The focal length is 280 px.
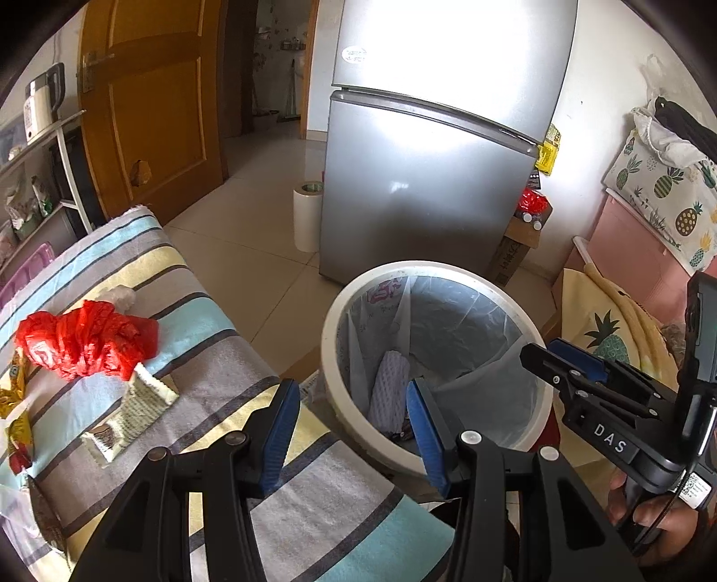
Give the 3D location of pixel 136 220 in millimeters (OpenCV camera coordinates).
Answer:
(-289, -122, 263)

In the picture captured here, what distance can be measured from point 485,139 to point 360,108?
27.4cm

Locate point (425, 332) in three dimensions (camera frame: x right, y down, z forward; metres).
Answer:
(0.101, 0.028, 0.390)

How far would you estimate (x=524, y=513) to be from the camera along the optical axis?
0.053 metres

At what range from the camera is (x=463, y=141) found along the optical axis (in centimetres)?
45.7

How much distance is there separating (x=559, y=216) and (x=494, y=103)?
797mm

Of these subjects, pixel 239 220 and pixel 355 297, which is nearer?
pixel 355 297

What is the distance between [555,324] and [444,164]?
1.541 ft

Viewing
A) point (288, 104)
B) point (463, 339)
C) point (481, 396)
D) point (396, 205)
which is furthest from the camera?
point (288, 104)

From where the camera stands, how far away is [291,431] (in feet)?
0.323

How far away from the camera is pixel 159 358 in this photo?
0.157 m

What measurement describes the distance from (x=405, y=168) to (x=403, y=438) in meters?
0.540

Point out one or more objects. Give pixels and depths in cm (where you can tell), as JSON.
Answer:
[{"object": "wooden door", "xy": [147, 98]}, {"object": "striped table", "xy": [223, 340], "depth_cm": 17.7}, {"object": "printed paper wrapper", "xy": [134, 409], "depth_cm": 11.8}, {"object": "paper roll", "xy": [306, 215], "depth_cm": 90.3}, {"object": "crumpled red plastic bag", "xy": [87, 340]}, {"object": "silver fridge", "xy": [425, 179], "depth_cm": 55.1}]

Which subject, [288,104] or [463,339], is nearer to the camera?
[463,339]

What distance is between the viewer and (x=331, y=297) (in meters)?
0.895

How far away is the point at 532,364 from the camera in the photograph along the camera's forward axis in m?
0.157

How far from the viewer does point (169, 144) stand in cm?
88.0

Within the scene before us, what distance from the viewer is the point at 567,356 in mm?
167
